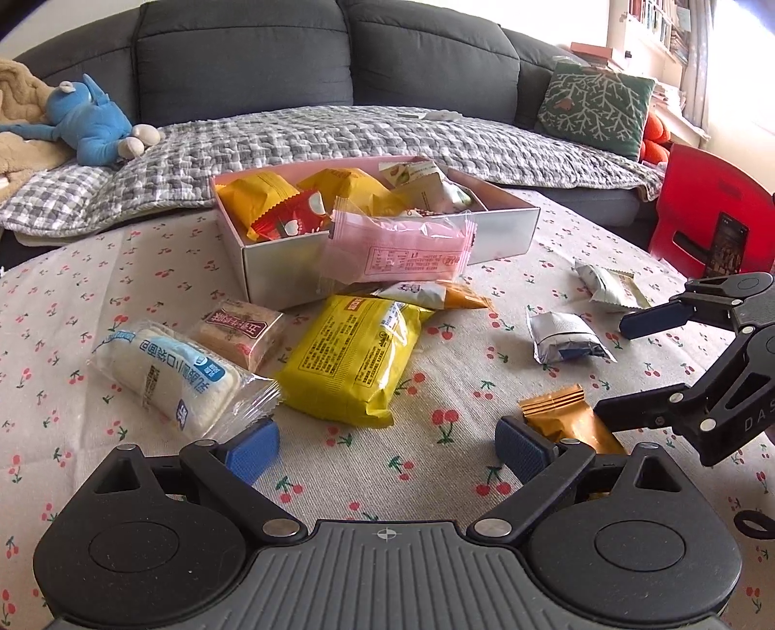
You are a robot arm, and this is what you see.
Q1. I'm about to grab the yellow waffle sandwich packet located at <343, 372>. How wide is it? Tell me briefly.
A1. About 5.1 cm across.

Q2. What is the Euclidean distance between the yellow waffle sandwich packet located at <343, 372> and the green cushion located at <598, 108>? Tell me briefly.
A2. Somewhere around 122.7 cm.

